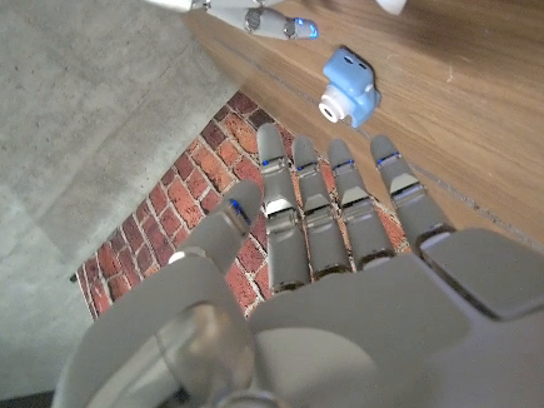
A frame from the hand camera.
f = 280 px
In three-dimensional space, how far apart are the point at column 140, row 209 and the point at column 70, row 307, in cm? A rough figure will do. around 56 cm
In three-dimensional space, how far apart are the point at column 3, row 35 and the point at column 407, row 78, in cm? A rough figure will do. around 87 cm
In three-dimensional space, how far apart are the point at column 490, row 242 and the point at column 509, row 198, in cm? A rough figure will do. around 26 cm
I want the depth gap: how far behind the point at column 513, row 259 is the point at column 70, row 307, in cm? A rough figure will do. around 114 cm
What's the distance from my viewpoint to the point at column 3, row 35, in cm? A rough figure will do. around 67 cm
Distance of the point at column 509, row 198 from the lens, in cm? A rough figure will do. around 26 cm
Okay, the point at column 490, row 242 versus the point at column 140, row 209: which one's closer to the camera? the point at column 490, row 242
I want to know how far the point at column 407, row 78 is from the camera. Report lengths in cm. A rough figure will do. around 25 cm
